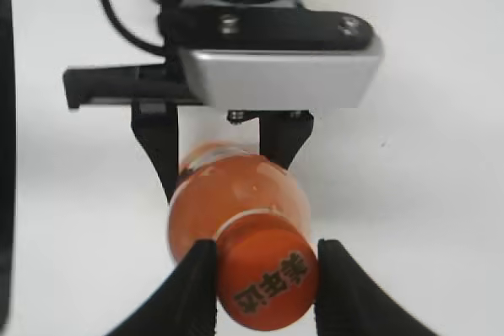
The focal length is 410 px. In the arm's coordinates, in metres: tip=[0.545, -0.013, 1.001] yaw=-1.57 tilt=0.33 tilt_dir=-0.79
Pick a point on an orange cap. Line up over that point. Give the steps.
Orange cap: at (267, 281)
Spot straight below the gripper: (268, 273)
Gap right in the picture ≈ -0.003 m
Gap up in the picture ≈ 0.003 m
Picture right, in the arm's axes = (cos(yaw), sin(yaw)) = (cos(-1.57), sin(-1.57)) = (0.001, -1.000)
Picture up, in the arm's axes = (-sin(yaw), cos(yaw)) = (1.000, 0.001)
Move = gap right × picture right + gap up × picture up = -0.003 × (0.001, -1.000) + 0.003 × (1.000, 0.001) = (0.003, 0.003) m
Target = tip + move = (0.545, -0.013) + (0.003, 0.003) = (0.548, -0.010) m
Length of the move = √(0.003² + 0.003²) = 0.004 m
Lined up before the move (within 0.02 m)? 0.004 < 0.02, so yes
